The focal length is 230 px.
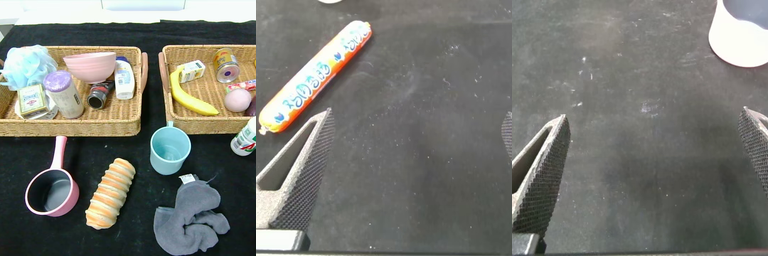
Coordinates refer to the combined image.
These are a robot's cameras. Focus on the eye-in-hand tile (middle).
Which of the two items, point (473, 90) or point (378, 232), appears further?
point (473, 90)

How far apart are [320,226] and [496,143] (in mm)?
179

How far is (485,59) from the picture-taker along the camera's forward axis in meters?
0.265

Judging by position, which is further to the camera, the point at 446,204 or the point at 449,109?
the point at 449,109

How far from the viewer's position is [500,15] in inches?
11.58

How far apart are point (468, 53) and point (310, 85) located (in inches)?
7.23

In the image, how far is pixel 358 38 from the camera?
0.898 feet

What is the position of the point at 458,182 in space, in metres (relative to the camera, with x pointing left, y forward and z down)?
(-0.068, 0.205, 0.049)

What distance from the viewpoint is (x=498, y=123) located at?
0.227 m

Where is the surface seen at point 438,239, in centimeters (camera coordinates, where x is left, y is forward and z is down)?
(-4.5, 18.6, 9.2)

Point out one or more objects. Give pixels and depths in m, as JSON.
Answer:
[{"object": "sausage", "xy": [314, 78], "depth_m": 0.245}]

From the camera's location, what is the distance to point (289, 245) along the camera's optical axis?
2.76 inches

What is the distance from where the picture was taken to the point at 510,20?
28.9 centimetres

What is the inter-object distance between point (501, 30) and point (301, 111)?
26.0 centimetres

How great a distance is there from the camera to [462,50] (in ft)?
0.898

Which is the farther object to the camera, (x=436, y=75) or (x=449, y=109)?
(x=436, y=75)

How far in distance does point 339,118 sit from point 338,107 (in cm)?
1.5

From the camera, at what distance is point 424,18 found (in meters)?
0.303
